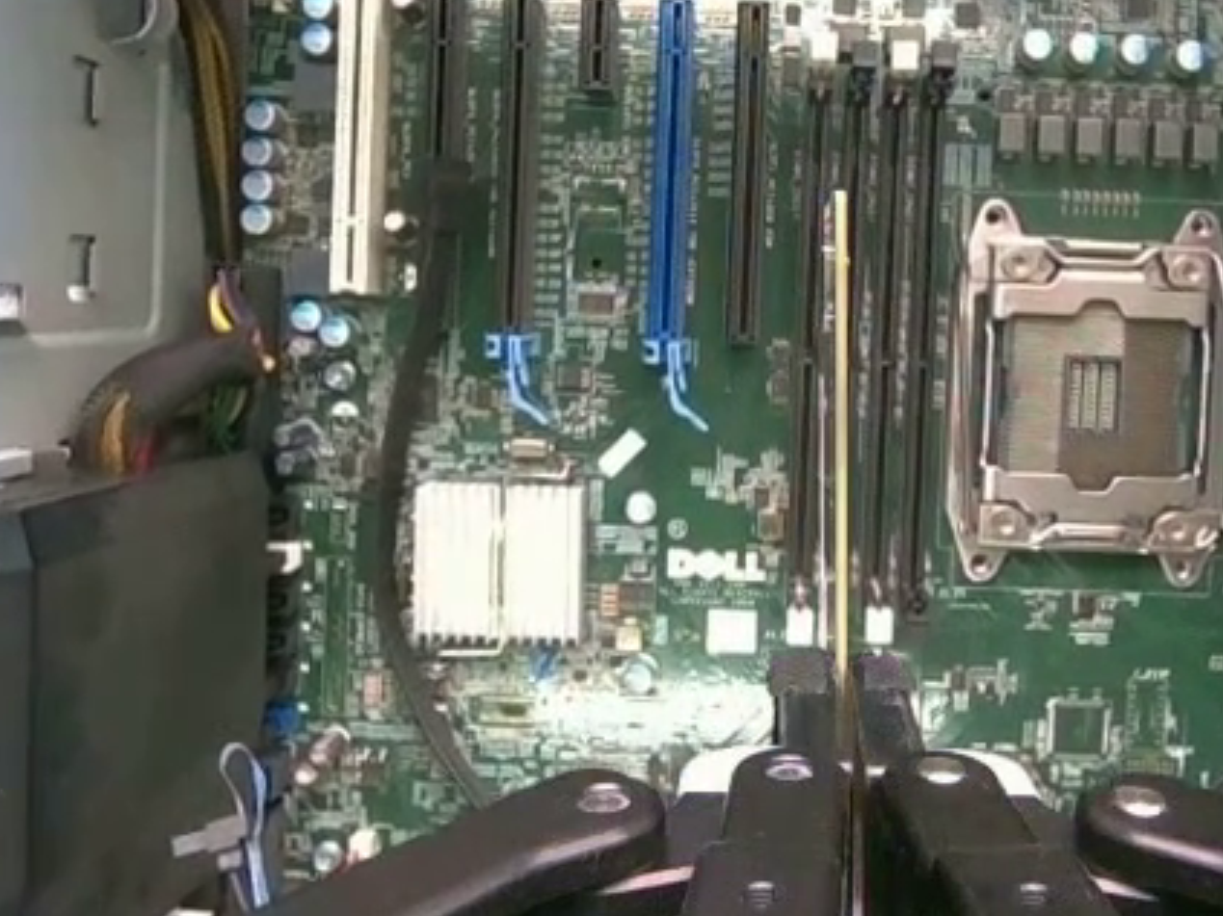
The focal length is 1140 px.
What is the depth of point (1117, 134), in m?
0.304
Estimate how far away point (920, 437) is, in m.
0.307
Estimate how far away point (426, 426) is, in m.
0.307
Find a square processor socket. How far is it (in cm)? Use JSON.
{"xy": [1091, 397], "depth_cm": 30.7}
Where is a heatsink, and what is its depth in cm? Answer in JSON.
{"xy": [498, 544], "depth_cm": 30.4}
